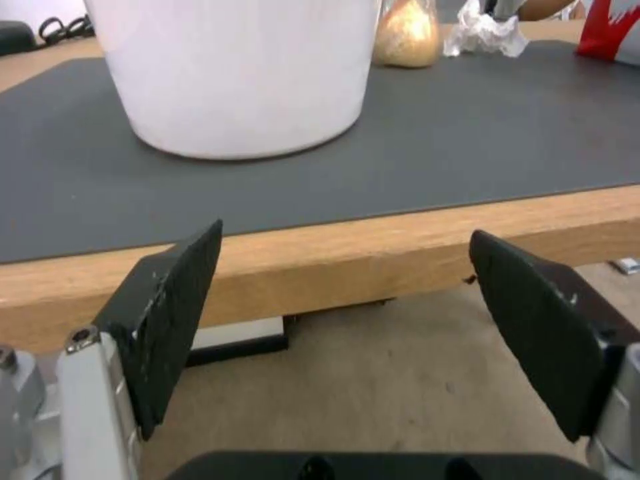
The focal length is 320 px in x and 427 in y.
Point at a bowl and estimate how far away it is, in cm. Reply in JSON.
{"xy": [241, 73], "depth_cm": 17.7}
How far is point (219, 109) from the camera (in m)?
0.187
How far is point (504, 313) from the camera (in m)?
0.104
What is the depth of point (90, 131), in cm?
25.3
